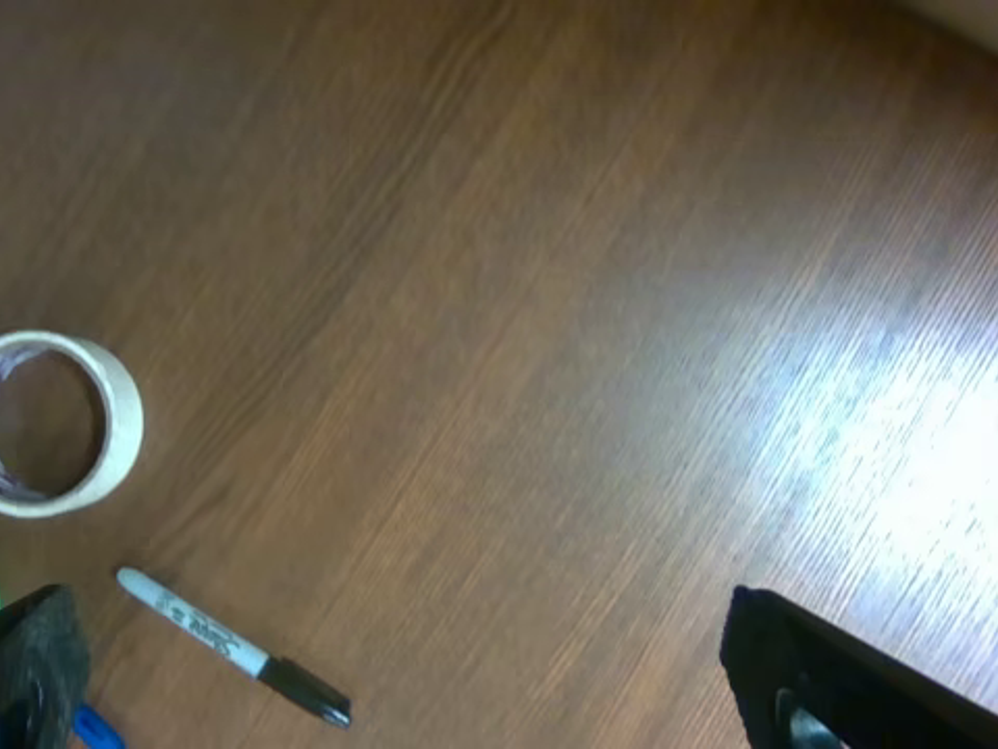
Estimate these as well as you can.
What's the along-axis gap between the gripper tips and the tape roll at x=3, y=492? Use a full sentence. The fingertips would come level with the tape roll at x=3, y=492 after a forward move of 20.5 centimeters.
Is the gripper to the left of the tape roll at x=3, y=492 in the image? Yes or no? No
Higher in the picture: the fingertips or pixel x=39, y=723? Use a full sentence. In the picture, the fingertips appear higher than pixel x=39, y=723.
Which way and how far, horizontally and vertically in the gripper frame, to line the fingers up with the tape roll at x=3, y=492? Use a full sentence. The in-plane displacement from the gripper axis to the tape roll at x=3, y=492 amounts to 20.3 centimeters left and 12.1 centimeters down.
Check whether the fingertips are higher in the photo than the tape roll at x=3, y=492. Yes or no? No.
